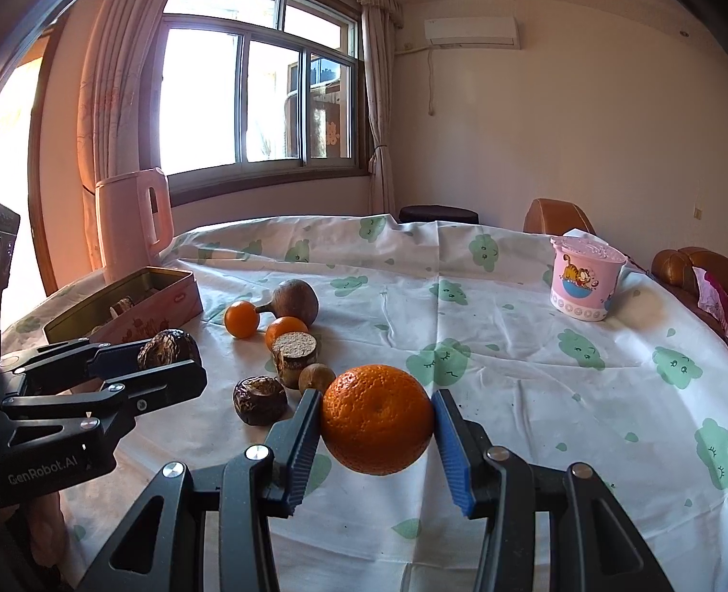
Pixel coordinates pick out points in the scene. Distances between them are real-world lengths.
distance the spot at (x=268, y=409) to the spot at (x=383, y=170)	7.8 feet
distance the spot at (x=398, y=207) to the spot at (x=449, y=137)	2.6 feet
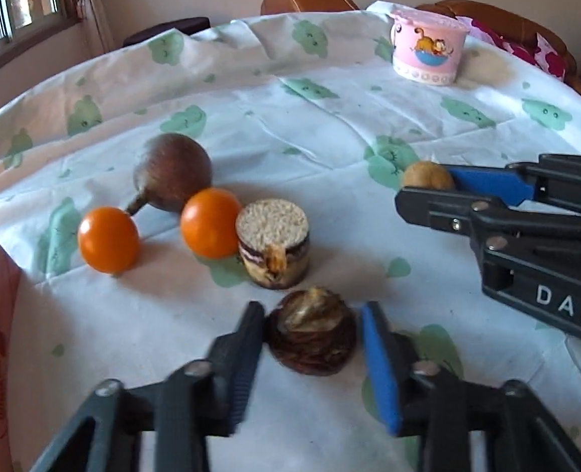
distance the spot at (x=288, y=104) to the spot at (x=103, y=334)	0.8 feet
distance the spot at (x=383, y=244) to the spot at (x=481, y=60)	1.2 feet
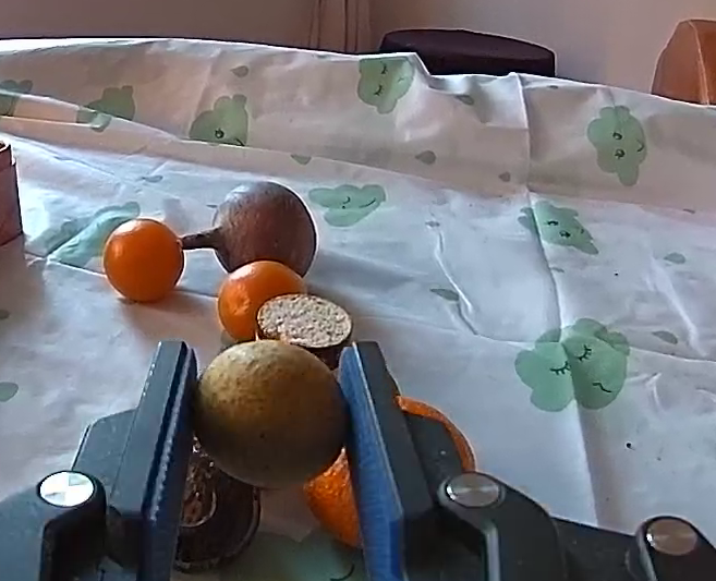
distance the spot at (x=596, y=150) to the spot at (x=32, y=387)	1.2 feet
distance the spot at (x=64, y=118) to the spot at (x=312, y=504)	1.3 feet
